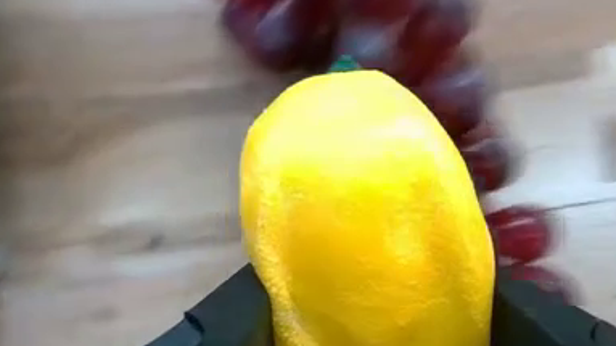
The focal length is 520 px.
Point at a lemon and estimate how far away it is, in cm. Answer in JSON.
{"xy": [365, 251], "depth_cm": 8.0}
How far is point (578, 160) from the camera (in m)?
0.165
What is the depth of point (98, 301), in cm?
17.5
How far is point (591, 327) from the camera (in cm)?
7.4
